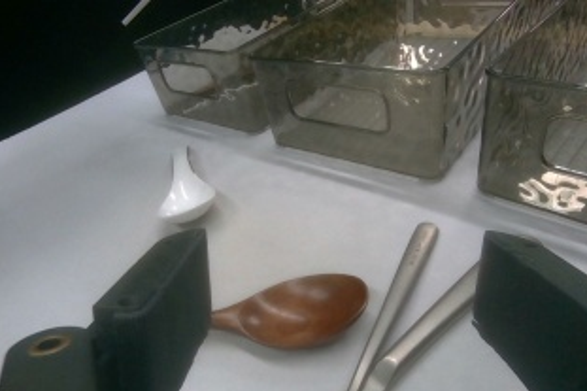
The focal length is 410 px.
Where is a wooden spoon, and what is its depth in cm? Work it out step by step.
Location: (293, 316)
Edges: (218, 329), (366, 300)
Apparent size = sqrt((366 - 218)**2 + (329 - 300)**2) = 151 px
Actual size ~ 7.7 cm
Distance from the camera = focal length * actual size / apparent size = 410 * 7.7 / 151 = 20.9 cm
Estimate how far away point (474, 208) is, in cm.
24.9
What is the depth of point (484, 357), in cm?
17.9
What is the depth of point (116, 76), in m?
0.650
